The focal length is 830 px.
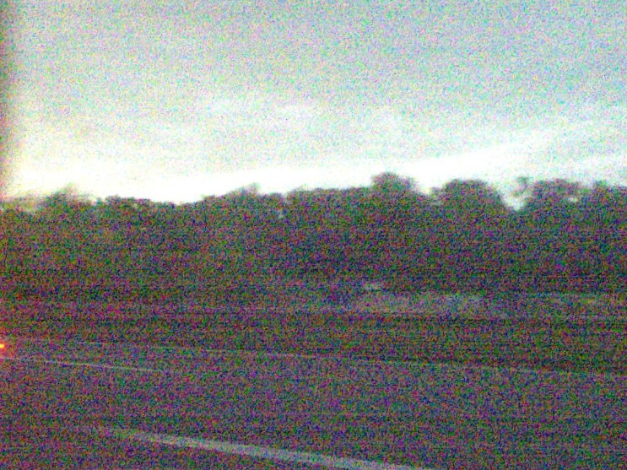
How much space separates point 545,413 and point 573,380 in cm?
330

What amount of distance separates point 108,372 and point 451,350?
222 inches

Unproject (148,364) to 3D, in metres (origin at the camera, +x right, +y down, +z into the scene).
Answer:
(-2.50, 1.86, 12.26)

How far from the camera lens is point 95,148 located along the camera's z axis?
6.09 metres

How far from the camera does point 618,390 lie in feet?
34.2

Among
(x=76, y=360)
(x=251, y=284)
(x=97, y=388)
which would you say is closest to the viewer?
(x=97, y=388)

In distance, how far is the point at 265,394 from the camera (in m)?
9.37

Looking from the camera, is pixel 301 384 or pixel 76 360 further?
pixel 76 360

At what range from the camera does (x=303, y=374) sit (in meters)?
11.3

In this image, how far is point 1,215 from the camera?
535 centimetres

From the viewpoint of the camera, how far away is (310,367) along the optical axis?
12399 millimetres

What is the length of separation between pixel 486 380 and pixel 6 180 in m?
7.66

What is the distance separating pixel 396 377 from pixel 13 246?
683cm

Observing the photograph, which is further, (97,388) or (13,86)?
(97,388)

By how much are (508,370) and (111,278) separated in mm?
65077

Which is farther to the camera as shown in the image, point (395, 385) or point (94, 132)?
point (395, 385)

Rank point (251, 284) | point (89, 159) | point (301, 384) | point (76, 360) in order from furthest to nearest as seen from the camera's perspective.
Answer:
point (251, 284)
point (76, 360)
point (301, 384)
point (89, 159)

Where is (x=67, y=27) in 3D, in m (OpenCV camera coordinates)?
(-1.79, -1.45, 5.94)

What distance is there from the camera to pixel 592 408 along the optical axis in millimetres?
8713

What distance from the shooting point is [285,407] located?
8.61 m

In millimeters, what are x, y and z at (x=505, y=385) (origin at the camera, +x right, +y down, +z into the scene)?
(2409, 1838, 10675)

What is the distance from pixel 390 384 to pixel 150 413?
11.1 ft

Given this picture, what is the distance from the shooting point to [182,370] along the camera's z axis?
1142cm
